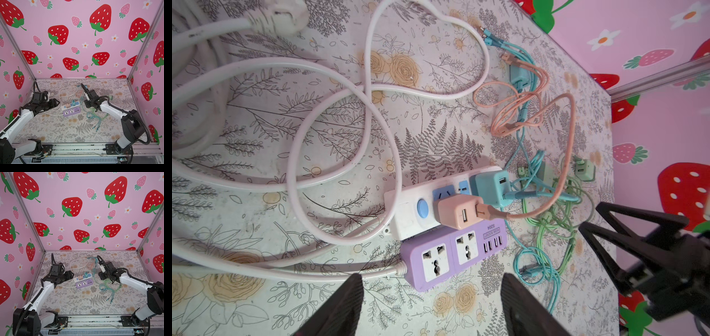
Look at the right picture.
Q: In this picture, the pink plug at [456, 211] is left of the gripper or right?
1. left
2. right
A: 2. right
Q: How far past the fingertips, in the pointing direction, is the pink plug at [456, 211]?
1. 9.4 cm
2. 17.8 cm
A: 1. 9.4 cm
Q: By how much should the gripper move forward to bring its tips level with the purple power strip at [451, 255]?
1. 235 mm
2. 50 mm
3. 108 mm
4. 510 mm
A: 3. 108 mm
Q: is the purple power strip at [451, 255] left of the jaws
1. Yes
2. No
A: 2. No
